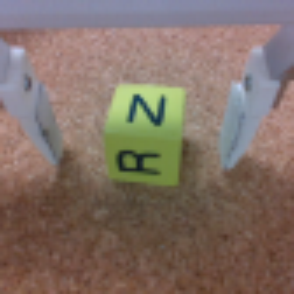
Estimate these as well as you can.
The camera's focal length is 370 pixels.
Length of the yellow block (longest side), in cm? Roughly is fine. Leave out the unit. 4
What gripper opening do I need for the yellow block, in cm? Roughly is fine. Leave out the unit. 3
